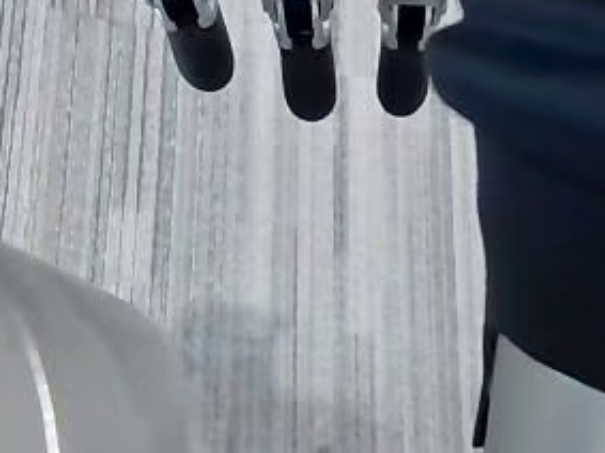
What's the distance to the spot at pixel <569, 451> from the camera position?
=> The distance from the camera to the spot at pixel <569, 451> is 0.065 m.
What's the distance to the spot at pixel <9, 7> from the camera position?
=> The distance from the camera to the spot at pixel <9, 7> is 0.563 m.
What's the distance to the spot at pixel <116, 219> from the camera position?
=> The distance from the camera to the spot at pixel <116, 219> is 0.557 m.
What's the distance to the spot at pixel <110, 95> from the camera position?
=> The distance from the camera to the spot at pixel <110, 95> is 0.573 m.
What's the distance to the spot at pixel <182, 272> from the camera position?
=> The distance from the camera to the spot at pixel <182, 272> is 0.563 m.
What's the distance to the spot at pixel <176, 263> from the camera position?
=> The distance from the camera to the spot at pixel <176, 263> is 0.563 m.
